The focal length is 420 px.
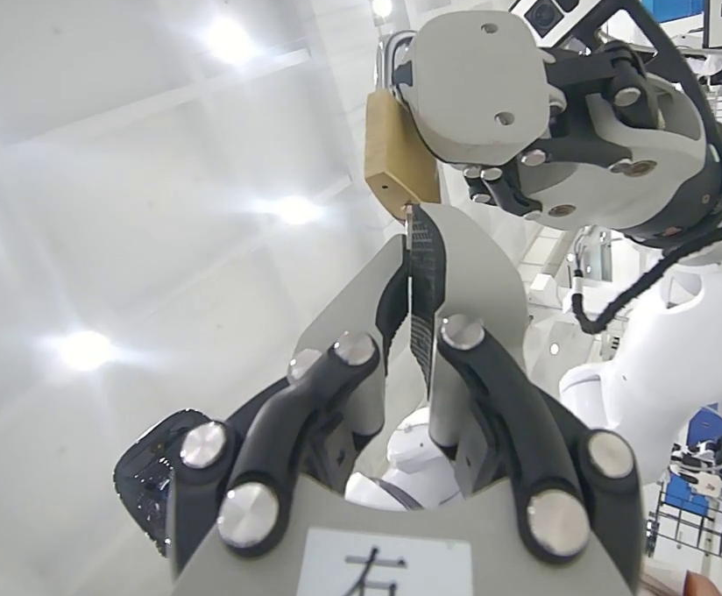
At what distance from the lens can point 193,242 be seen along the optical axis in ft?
11.160

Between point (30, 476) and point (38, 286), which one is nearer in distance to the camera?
point (38, 286)

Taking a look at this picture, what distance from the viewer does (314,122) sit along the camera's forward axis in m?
3.778

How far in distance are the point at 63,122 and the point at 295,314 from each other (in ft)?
8.078

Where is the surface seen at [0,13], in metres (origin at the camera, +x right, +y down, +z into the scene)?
(-2.228, -1.698, 2.232)

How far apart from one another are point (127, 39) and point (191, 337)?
92.01 inches

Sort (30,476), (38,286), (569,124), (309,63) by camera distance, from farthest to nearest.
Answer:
(309,63) → (30,476) → (38,286) → (569,124)

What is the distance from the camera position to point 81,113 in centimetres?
268.6

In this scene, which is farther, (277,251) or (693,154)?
(277,251)

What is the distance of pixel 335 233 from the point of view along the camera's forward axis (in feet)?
13.953

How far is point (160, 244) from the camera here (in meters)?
3.256

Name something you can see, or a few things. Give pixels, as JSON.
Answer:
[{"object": "key", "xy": [408, 216]}]

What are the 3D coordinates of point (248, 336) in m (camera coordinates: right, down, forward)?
(-1.008, 0.322, 3.953)

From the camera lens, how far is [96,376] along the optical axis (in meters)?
3.248

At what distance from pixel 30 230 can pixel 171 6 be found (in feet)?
6.206

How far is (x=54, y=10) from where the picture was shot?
2401 mm

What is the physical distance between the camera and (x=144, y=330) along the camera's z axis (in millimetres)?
3362

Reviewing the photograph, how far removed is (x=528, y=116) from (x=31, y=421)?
3891mm
